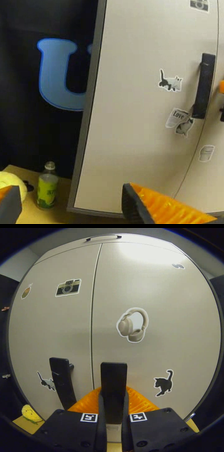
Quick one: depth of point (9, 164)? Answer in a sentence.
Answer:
The camera is separated from point (9, 164) by 36.7 in.
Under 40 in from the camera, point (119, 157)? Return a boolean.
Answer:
True
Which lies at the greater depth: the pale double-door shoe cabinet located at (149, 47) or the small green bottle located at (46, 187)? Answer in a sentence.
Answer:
Seen from the camera, of the pale double-door shoe cabinet located at (149, 47) and the small green bottle located at (46, 187) the further one is the small green bottle.
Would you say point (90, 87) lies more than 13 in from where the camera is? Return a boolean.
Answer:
True
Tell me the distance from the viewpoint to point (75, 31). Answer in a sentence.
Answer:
In camera coordinates, point (75, 31) has a depth of 30.2 in.
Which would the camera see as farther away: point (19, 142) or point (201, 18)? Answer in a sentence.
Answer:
In terms of distance to the camera, between point (19, 142) and point (201, 18) the larger belongs to point (19, 142).
